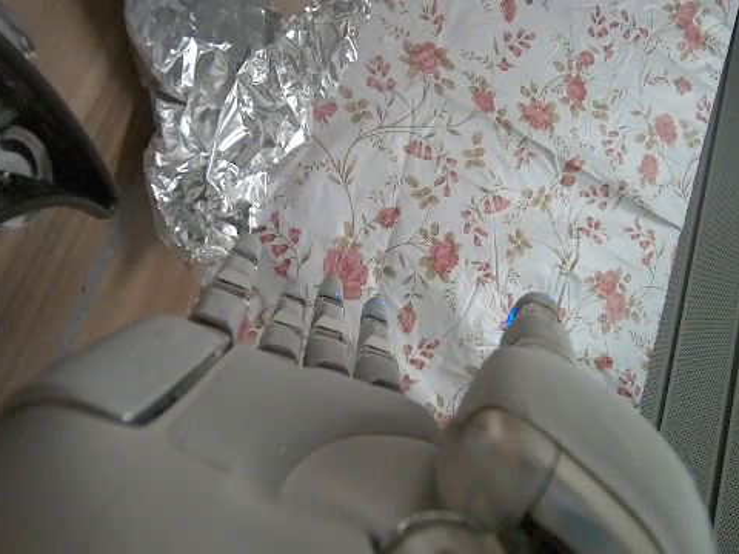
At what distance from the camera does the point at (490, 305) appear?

~627 mm

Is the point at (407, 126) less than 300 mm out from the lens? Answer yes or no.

No

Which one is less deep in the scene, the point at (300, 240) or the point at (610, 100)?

The point at (300, 240)

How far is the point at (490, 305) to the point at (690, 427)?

~1096 mm

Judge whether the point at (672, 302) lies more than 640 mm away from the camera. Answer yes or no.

Yes

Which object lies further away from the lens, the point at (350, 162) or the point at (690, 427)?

The point at (690, 427)

